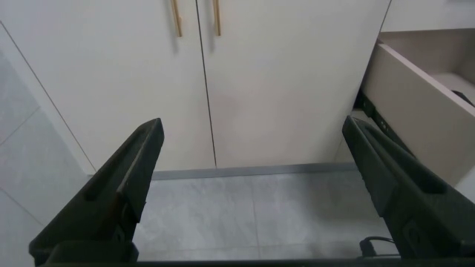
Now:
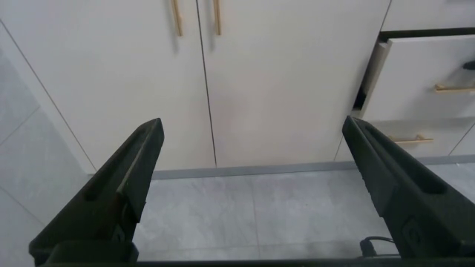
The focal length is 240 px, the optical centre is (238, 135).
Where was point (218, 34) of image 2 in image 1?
[218, 35]
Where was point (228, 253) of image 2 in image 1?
[228, 254]
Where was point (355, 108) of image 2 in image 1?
[355, 109]
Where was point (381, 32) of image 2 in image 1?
[380, 32]
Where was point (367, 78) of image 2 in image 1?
[367, 78]
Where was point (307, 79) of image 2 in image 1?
[307, 80]
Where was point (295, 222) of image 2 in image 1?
[295, 222]
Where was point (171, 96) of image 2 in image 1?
[170, 96]
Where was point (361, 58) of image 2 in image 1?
[360, 59]
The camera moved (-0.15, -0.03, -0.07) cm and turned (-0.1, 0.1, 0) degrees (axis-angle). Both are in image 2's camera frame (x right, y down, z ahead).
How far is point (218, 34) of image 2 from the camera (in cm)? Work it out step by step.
Same point in image 1: (218, 35)
Lens distortion: small
Corrected for the turn = (218, 35) rotated by (0.1, -0.1, 0) degrees = (218, 34)
Parallax in x = 218 - 218 = 0 px, too small to triangulate
Estimated depth ≈ 51.8 cm
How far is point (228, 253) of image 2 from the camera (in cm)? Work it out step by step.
Same point in image 1: (228, 254)
Lens distortion: small
Corrected for the turn = (228, 254) rotated by (0.1, -0.1, 0) degrees = (228, 253)
Parallax in x = 228 - 228 = 0 px, too small to triangulate
Estimated depth ≈ 74.7 cm
